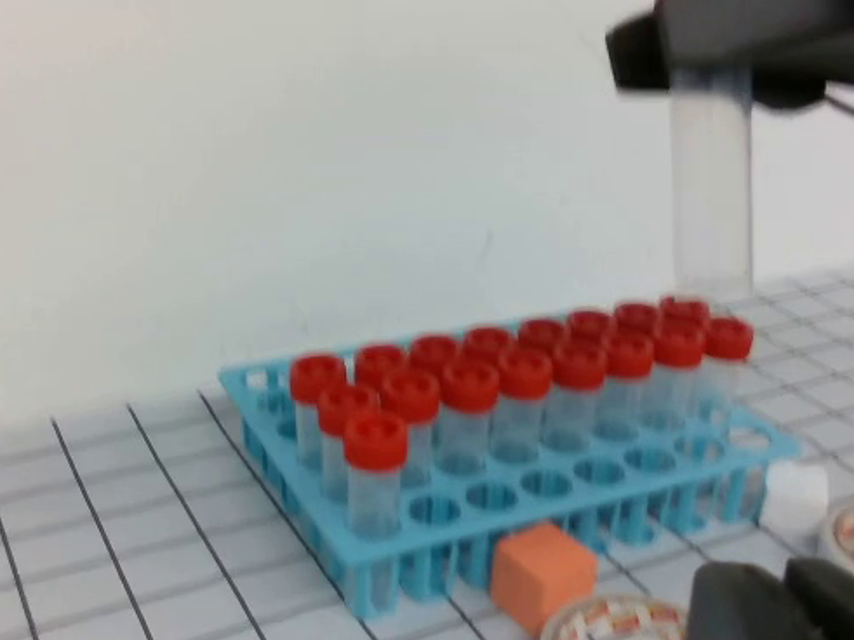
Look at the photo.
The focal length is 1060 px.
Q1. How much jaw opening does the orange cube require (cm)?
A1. About 4.8 cm

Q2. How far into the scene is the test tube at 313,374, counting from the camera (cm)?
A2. About 51.8 cm

